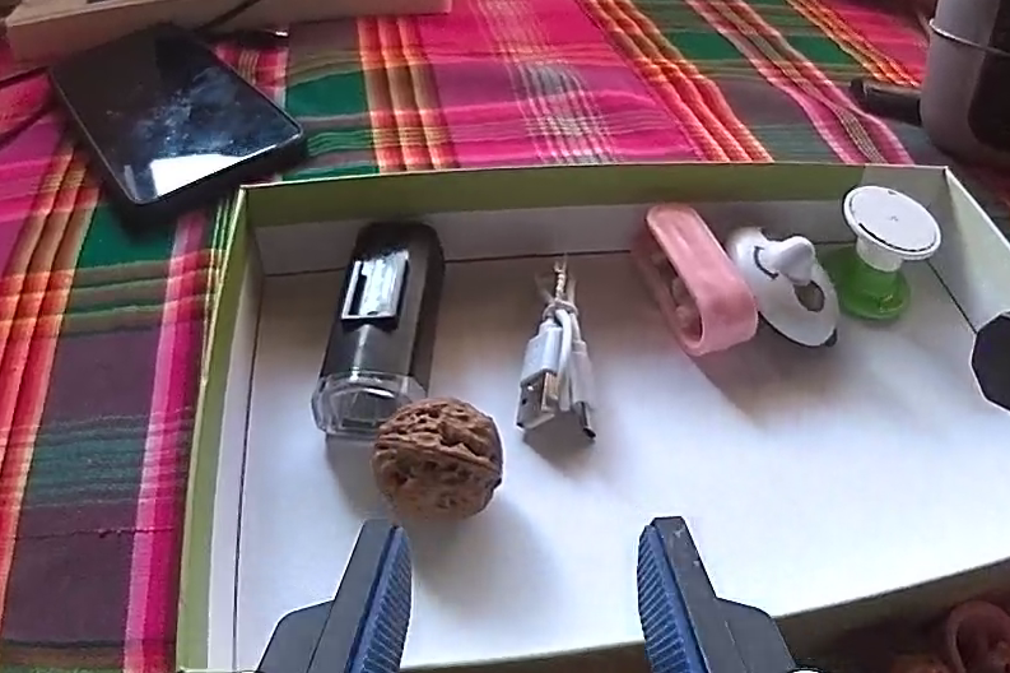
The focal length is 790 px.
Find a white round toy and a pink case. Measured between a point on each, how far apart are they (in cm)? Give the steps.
White round toy: pixel (791, 286), depth ≈ 22.3 cm
Pink case: pixel (696, 296), depth ≈ 21.6 cm
Offset in the image plane ≈ 3.1 cm
Depth offset = 22.3 - 21.6 = 0.7 cm
Distance = sqrt(offset in the image plane^2 + depth offset^2) = sqrt(3.1^2 + 0.7^2) = 3.2 cm
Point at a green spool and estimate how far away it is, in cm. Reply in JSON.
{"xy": [880, 269], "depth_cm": 23.7}
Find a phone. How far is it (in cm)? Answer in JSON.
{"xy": [173, 119], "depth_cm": 29.3}
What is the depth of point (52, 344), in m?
0.219
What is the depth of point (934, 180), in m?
0.253
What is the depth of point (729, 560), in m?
0.184
